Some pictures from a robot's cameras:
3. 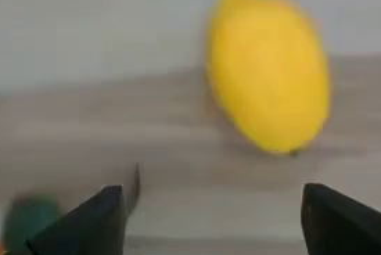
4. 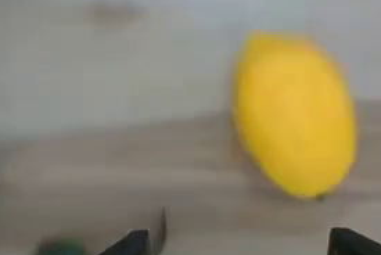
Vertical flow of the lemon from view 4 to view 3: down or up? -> up
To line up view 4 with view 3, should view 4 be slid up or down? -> up
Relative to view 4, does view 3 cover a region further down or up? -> down
